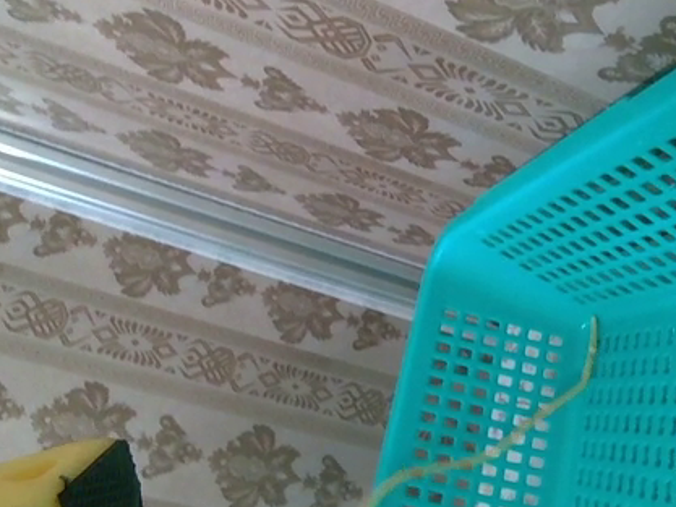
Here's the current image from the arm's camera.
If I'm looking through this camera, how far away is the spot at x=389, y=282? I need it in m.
It's 0.56 metres away.
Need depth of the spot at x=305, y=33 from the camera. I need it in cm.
29 centimetres, roughly.
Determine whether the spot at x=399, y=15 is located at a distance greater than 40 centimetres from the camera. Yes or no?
No
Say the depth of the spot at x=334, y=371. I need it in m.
The spot at x=334, y=371 sits about 0.56 metres away.
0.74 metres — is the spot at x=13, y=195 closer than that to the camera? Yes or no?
Yes
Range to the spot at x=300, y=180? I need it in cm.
Depth: 46 centimetres.
